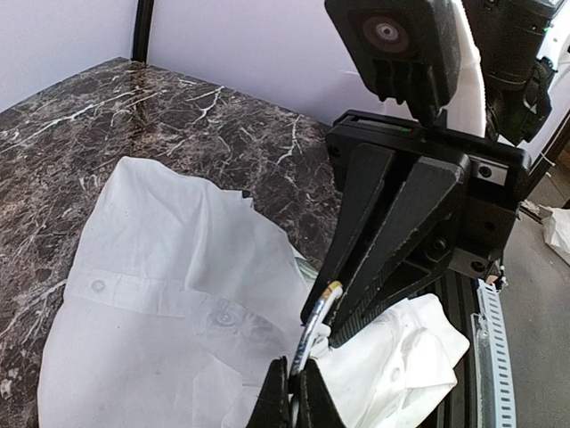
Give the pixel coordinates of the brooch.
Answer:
(313,329)

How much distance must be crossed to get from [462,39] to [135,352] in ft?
0.89

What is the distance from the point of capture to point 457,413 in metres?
0.23

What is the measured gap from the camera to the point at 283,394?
7.0 cm

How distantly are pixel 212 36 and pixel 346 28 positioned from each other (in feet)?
2.06

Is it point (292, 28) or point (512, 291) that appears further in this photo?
point (292, 28)

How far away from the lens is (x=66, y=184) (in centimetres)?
30.1

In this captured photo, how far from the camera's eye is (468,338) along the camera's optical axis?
0.983ft

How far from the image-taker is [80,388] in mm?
167

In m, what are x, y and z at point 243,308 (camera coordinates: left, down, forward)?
(0.032, 0.085, 0.260)

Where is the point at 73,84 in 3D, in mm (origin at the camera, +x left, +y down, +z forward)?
(403, -251, 466)

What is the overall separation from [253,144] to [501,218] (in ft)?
1.29

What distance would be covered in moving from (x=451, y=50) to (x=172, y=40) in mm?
722

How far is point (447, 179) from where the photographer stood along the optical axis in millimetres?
102

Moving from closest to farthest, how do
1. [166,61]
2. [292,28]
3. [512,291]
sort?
[512,291] < [292,28] < [166,61]

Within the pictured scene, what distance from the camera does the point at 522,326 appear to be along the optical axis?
0.33m

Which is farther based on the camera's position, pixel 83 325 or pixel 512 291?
pixel 512 291

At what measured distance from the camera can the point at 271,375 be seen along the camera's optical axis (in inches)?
3.11
